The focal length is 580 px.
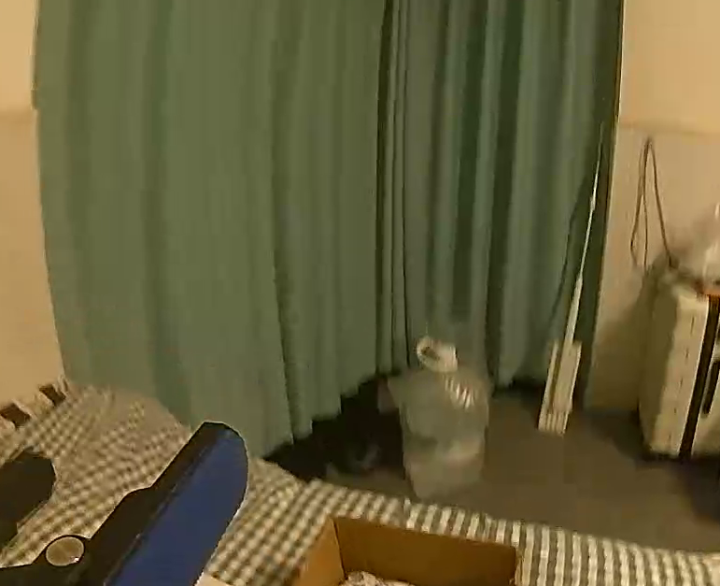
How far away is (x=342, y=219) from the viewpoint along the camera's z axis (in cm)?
203.6

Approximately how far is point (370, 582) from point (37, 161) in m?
0.795

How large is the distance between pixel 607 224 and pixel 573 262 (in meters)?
0.200

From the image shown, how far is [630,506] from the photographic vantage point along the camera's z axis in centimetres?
158.6

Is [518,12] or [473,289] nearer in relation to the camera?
[518,12]

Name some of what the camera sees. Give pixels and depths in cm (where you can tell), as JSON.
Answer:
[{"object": "grey checked blanket", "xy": [608, 581], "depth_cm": 51.7}, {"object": "white suitcase", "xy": [692, 378], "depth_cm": 160.1}, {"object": "water jug", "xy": [442, 432]}]

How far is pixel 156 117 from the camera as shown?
3.754 ft

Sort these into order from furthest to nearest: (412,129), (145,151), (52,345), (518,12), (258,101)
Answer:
(412,129) → (518,12) → (258,101) → (145,151) → (52,345)

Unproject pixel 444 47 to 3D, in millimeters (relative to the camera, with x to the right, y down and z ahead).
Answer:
(302, -952, 2084)

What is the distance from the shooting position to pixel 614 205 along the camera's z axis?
195.9cm

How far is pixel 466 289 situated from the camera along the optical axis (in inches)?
90.99

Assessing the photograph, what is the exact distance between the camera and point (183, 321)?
134.6 cm

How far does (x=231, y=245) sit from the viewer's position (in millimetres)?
1479

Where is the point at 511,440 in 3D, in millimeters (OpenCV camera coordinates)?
(539, 547, 2020)

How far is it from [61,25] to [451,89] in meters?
1.604

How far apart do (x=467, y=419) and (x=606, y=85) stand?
129.4 centimetres

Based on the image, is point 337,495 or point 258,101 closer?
point 337,495

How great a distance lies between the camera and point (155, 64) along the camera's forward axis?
110.1 cm
